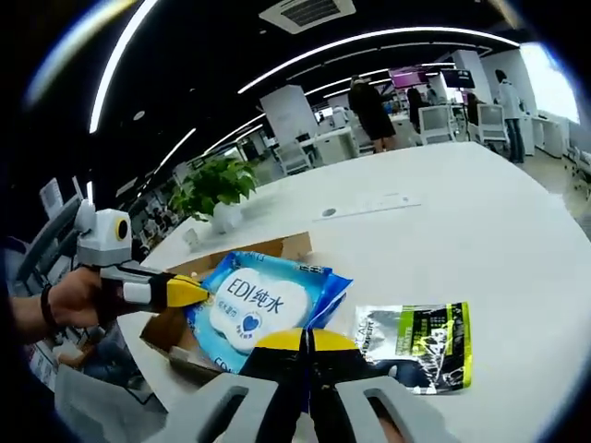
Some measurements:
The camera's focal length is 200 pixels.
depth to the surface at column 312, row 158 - 3.3 m
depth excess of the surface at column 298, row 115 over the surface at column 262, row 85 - 0.9 m
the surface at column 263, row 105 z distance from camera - 4.6 m
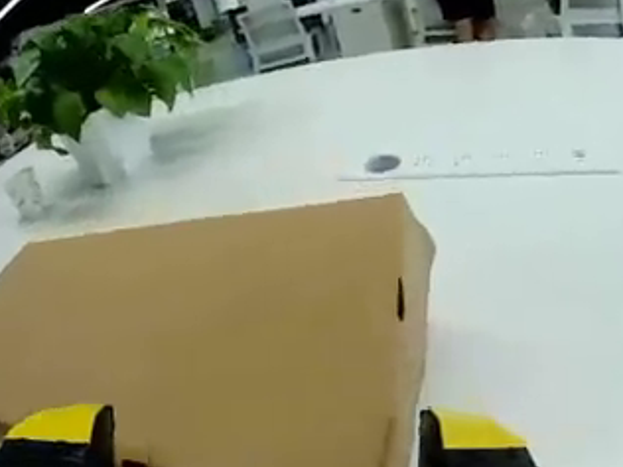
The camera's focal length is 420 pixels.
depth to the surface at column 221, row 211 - 0.4 m
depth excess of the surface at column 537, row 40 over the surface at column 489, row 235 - 0.4 m
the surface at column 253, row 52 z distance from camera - 3.1 m
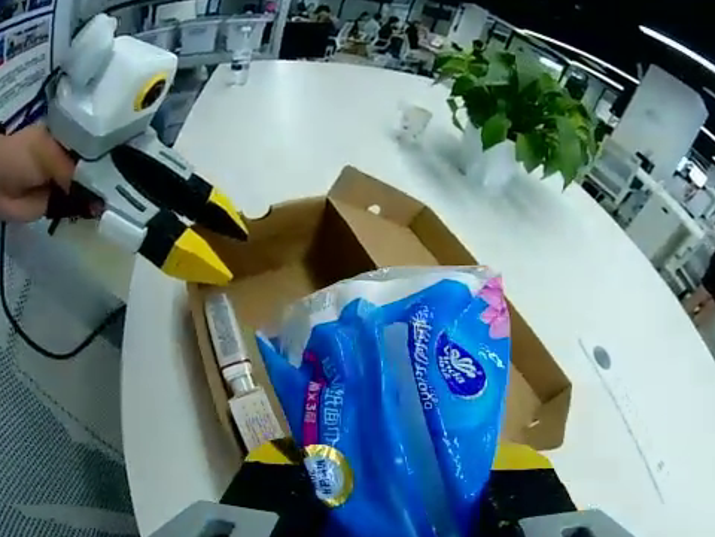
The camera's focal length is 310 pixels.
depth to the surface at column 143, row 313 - 0.3 m
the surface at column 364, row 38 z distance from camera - 4.3 m
